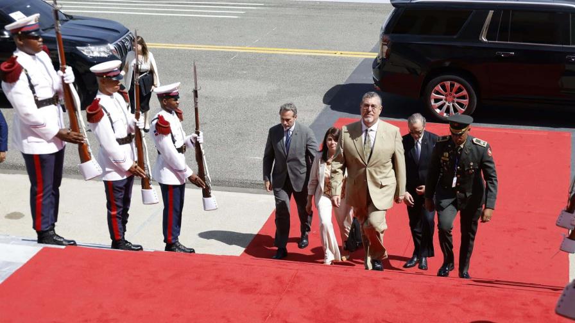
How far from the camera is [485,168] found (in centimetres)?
695

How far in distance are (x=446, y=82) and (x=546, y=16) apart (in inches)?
71.9

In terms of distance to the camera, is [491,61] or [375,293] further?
[491,61]

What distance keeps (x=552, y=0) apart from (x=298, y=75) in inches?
210

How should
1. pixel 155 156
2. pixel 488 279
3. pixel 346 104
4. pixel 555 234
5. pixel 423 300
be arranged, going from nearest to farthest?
pixel 423 300 → pixel 488 279 → pixel 555 234 → pixel 155 156 → pixel 346 104

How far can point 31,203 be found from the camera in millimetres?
6531

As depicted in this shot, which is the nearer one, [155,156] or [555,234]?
[555,234]

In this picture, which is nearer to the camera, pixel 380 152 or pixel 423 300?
pixel 423 300

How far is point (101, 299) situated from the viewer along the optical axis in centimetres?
527

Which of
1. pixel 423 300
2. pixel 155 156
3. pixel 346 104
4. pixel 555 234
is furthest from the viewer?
pixel 346 104

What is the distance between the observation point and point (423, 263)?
786 cm

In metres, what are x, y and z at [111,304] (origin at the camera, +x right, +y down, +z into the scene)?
(-1.23, 1.00, 5.20)

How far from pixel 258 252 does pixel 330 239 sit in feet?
3.41

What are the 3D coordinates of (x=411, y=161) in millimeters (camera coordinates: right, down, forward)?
(1295, -3, 7727)

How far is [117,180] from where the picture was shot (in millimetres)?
6832

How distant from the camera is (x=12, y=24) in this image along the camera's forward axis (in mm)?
6062

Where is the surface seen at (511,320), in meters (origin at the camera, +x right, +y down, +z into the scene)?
(1.46, 1.03, 4.83)

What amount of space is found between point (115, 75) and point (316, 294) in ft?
9.15

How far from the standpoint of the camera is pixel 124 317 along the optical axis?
16.4 ft

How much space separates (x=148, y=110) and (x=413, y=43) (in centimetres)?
444

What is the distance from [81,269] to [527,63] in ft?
27.2

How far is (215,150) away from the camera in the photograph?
37.3 ft

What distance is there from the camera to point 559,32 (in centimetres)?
1150
